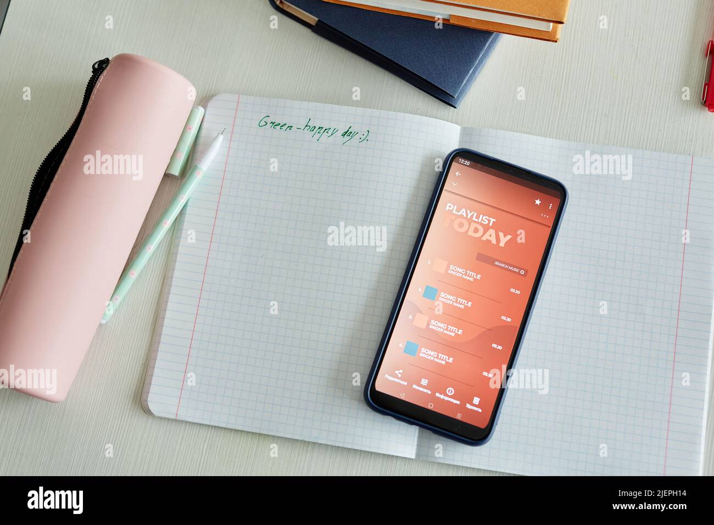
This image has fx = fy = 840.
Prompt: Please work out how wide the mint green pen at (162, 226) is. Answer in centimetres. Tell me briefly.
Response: Something like 0.8 cm.

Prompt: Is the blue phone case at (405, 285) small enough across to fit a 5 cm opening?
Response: no

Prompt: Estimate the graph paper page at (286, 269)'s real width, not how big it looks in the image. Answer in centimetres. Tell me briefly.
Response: roughly 13.7 cm

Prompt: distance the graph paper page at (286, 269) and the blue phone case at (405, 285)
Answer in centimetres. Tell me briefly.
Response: Straight line: 7.2 cm.

